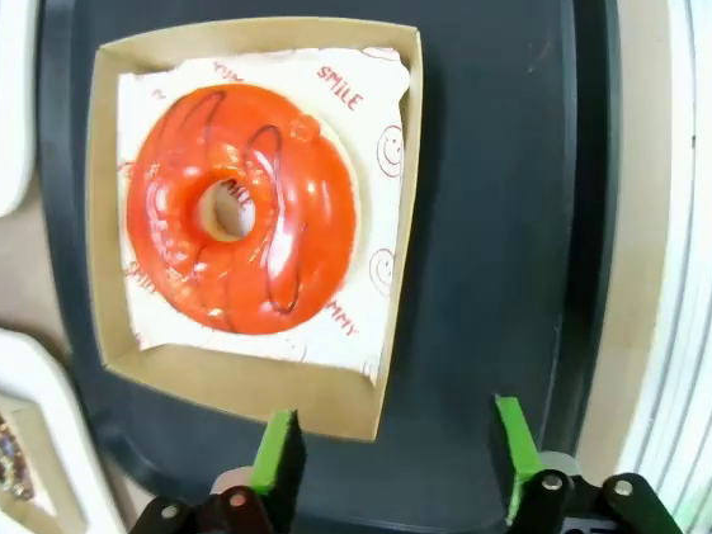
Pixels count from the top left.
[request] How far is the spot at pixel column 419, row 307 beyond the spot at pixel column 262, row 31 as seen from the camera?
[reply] by 4.2 cm
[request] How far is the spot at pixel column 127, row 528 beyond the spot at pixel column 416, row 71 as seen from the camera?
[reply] by 13.8 cm
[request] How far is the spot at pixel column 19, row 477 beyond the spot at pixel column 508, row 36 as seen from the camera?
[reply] by 11.5 cm
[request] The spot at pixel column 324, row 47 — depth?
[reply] Roughly 14.7 cm from the viewpoint.
